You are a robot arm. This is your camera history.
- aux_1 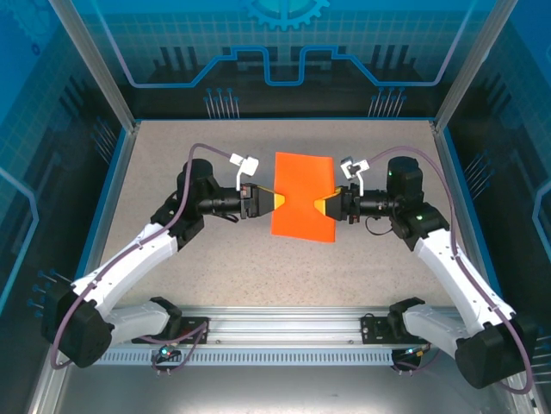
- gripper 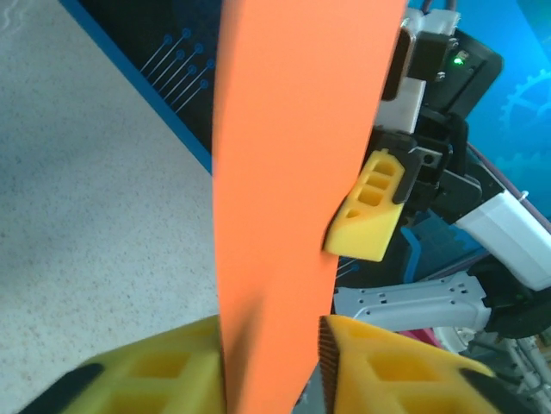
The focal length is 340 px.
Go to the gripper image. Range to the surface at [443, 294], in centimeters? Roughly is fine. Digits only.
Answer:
43
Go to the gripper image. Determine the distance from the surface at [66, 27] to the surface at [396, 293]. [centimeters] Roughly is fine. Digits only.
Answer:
70
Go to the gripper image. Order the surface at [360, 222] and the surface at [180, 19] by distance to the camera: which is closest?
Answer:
surface at [360, 222]
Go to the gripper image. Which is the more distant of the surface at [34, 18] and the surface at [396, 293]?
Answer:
surface at [34, 18]
